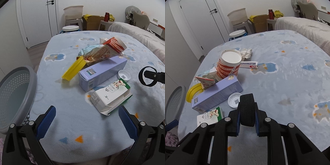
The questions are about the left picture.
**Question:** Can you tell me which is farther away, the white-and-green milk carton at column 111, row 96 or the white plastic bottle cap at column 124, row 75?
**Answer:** That would be the white plastic bottle cap.

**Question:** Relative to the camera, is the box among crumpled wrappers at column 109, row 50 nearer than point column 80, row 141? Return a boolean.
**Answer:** False

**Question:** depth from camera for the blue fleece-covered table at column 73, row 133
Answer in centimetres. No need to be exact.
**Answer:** 12 cm, roughly.

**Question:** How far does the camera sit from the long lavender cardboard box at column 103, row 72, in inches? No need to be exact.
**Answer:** That's 6 in.

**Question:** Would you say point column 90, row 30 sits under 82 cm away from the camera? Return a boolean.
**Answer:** True

